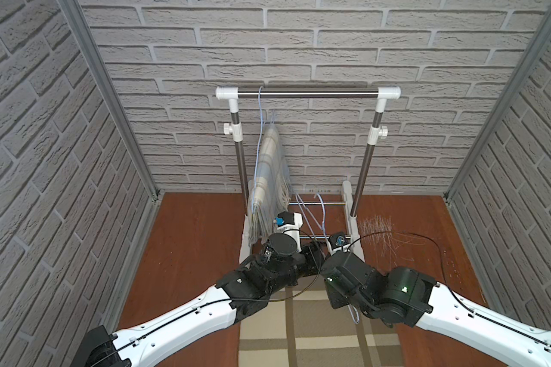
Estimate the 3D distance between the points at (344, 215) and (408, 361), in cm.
52.1
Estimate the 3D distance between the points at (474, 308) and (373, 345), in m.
0.46
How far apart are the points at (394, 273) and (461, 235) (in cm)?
81.9
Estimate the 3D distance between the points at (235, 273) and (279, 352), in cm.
38.0
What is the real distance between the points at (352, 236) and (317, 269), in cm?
44.9
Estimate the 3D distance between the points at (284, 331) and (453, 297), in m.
0.52
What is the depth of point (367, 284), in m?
0.51
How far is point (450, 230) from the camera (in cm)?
114.0
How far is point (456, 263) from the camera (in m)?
1.03
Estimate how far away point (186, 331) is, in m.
0.47
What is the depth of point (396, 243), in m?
1.09
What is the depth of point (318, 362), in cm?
80.5
